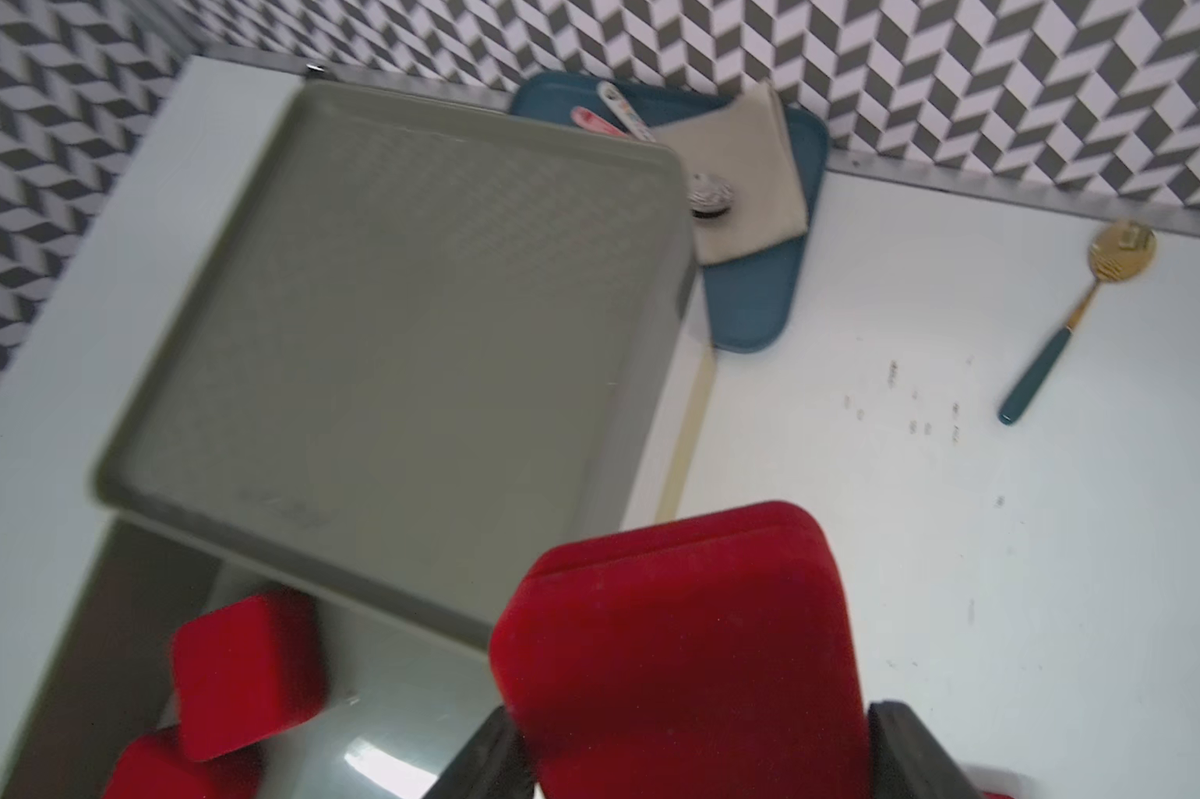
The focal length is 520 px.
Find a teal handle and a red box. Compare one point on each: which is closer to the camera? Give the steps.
Teal handle: pixel (1032, 378), depth ≈ 39.2 cm
Red box: pixel (248, 660), depth ≈ 23.5 cm
Compare the depths: 23.5 < 39.2
Closer to the camera: red box
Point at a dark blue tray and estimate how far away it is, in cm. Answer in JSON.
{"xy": [752, 283], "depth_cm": 44.0}
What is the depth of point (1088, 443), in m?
0.383
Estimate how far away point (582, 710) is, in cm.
8.1
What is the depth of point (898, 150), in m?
0.453
